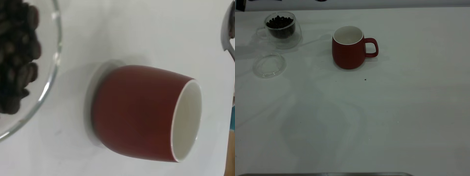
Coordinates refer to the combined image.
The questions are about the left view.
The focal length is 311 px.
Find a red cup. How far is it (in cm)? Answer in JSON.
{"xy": [135, 114], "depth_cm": 27.8}
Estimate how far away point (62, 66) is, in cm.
26.8
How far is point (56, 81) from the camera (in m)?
0.263
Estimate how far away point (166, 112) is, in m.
0.269
